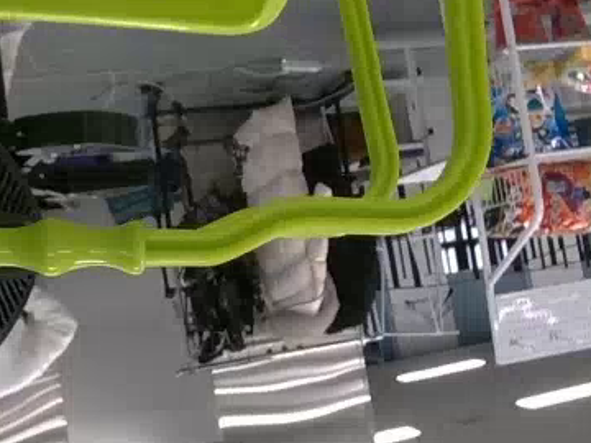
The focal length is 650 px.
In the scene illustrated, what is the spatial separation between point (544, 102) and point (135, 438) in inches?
157.87

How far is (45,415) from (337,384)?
5.831 ft

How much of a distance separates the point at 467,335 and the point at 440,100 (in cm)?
680.9

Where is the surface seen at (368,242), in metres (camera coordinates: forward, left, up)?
(3.586, -0.390, -0.115)

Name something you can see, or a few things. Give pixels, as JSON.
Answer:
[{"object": "green handle", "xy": [248, 228]}, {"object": "green basket", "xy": [84, 7]}]

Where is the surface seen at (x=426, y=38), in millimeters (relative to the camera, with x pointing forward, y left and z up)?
(3337, -643, 913)

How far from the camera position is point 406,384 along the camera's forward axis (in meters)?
7.84

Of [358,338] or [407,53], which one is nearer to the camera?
[407,53]

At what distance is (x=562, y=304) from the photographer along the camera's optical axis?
6.242 ft

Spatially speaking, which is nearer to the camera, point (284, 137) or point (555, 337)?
point (555, 337)

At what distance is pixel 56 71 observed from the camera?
2.94 metres

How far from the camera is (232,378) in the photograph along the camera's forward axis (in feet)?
12.69

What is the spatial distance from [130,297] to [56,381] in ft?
4.38

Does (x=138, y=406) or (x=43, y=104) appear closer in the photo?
(x=43, y=104)

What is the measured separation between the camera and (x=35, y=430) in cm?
349.9

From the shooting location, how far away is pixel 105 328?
4.80m

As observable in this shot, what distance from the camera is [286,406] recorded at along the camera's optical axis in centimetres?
397.3

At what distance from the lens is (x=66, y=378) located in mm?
4720
